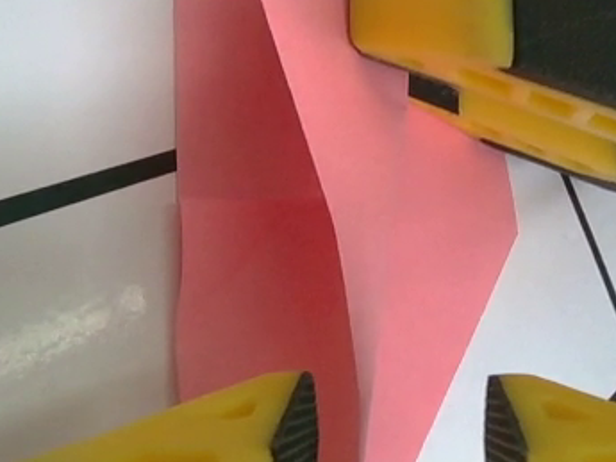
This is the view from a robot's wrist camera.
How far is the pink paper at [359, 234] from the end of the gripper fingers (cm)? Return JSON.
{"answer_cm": 4.9}
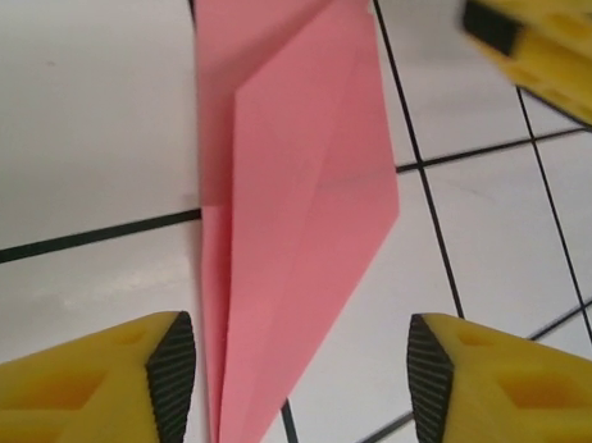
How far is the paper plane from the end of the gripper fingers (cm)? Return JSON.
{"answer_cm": 10.5}
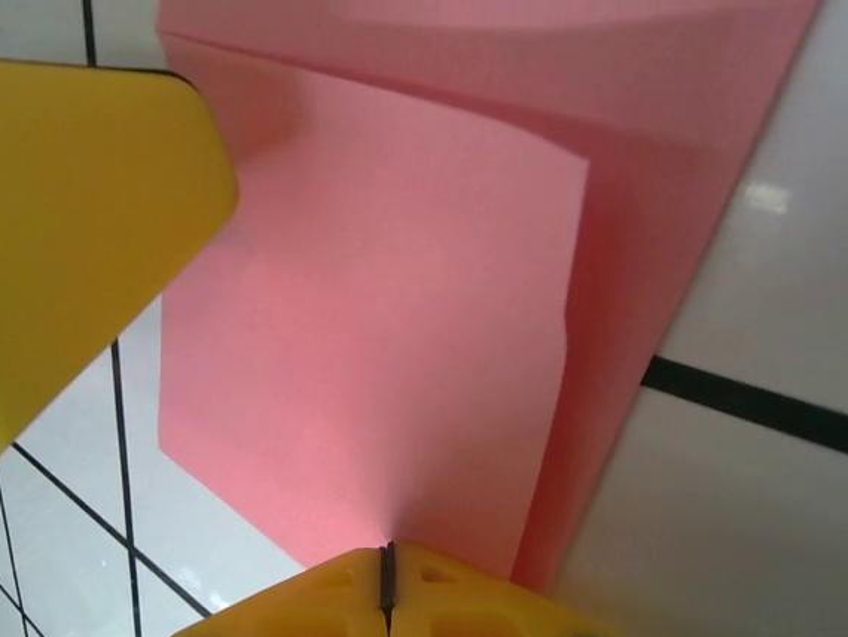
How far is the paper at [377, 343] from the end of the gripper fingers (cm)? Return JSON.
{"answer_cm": 3.8}
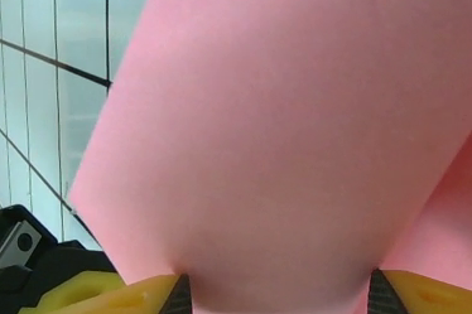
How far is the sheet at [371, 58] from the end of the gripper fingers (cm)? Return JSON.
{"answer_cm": 4.8}
